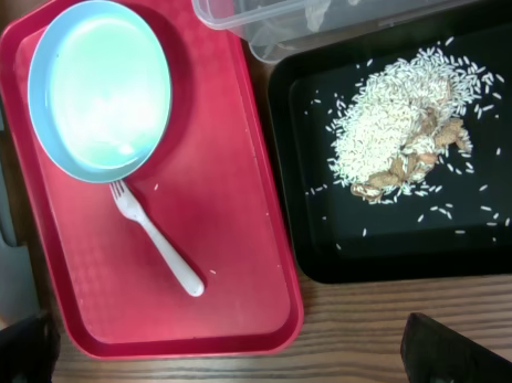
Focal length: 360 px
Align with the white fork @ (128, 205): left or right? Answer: Left.
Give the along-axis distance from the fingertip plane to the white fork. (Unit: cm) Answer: Roughly 27.7 centimeters.
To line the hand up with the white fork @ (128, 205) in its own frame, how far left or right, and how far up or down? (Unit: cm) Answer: 11.1 centimeters to the left and 9.8 centimeters down.
